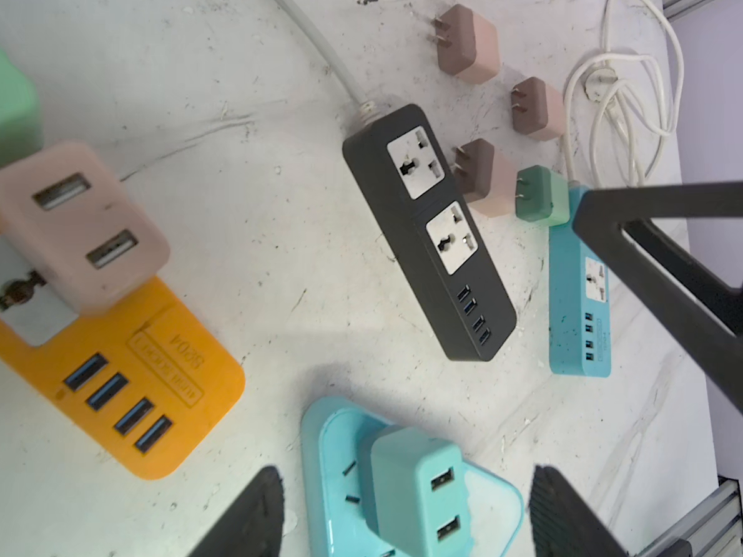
Input: How should the plug at x=64, y=213 be displaced, using the camera's left/right, up/down and forward/back directions, so that it sits where the black power strip at x=393, y=153 is? I need it in millimeters. Use signs: + is right and down and forward.
Output: [80, -44, 135]
Input: To place the plug at the socket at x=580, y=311, which direction across the image would it travel, left or right?
Output: right
Input: What depth direction, closer to the camera or farther from it, takes the socket to the plug?
Output: closer
Input: To head to the black power strip, should the socket move down or up in the image?
Output: up
